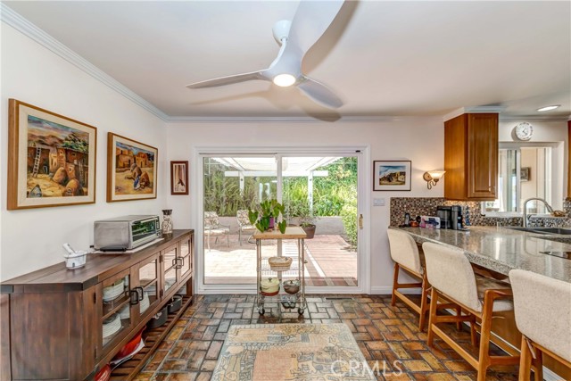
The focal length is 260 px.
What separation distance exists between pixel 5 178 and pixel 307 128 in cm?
279

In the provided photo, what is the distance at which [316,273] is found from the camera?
143 inches

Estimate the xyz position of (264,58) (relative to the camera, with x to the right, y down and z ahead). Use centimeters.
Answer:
(-15, -96, 189)

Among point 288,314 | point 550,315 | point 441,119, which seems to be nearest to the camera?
point 550,315

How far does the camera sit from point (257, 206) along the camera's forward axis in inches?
139

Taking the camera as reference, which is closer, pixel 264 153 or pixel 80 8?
pixel 80 8

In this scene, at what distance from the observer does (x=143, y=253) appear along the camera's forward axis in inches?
80.1

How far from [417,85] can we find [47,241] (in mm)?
3099

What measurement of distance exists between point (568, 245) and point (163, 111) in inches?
164

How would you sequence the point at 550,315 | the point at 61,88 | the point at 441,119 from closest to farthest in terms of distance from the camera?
the point at 550,315, the point at 61,88, the point at 441,119

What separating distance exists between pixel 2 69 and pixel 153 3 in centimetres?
90

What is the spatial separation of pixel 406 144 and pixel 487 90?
3.44 feet

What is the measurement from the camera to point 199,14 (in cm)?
143

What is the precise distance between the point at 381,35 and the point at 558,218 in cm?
348

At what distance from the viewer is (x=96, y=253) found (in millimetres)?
1992

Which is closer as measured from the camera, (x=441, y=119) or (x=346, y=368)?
(x=346, y=368)

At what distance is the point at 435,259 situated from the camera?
83.4 inches

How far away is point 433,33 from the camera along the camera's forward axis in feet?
5.21

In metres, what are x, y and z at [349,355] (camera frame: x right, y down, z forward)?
(0.52, 1.35, 2.12)

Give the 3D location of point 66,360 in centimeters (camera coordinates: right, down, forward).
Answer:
(-116, 90, 138)

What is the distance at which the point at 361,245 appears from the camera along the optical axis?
3475mm

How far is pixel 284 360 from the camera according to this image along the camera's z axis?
2.05 metres
